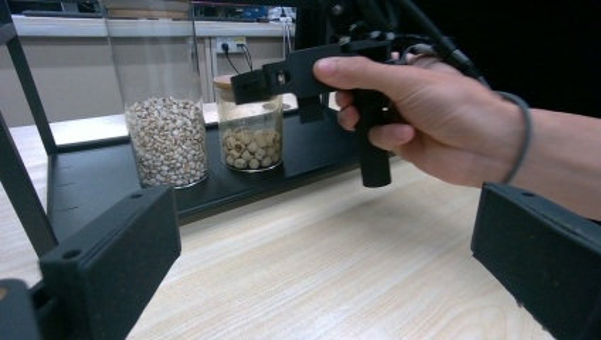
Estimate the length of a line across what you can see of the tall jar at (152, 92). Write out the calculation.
Real size ≈ 6.1 cm
Edge pixels: (122, 96), (199, 87)
Size in the image = sqrt((199 - 122)^2 + (96 - 87)^2) = 78 px
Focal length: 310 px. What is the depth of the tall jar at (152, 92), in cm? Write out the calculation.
Depth = focal length * real size / size in the image = 310 * 6.1 / 78 = 24.2 cm
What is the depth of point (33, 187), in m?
0.171
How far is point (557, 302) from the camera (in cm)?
6.8
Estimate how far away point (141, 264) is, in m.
0.073
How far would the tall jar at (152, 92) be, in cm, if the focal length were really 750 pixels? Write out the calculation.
Depth = focal length * real size / size in the image = 750 * 6.1 / 78 = 58.7 cm
